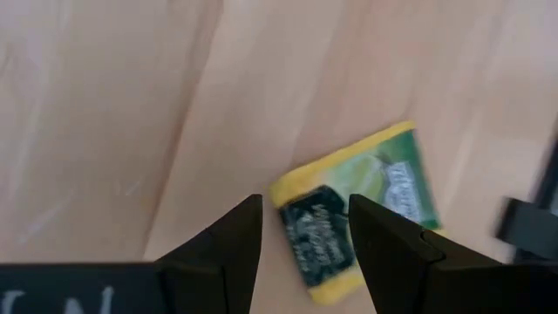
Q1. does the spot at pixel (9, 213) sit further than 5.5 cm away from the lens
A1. yep

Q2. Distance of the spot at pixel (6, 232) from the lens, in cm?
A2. about 9.9 cm

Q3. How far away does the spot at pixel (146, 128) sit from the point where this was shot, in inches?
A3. about 4.2 in

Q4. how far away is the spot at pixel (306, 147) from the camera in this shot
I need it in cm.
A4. about 12.8 cm

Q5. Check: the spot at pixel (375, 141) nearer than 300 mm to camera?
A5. yep

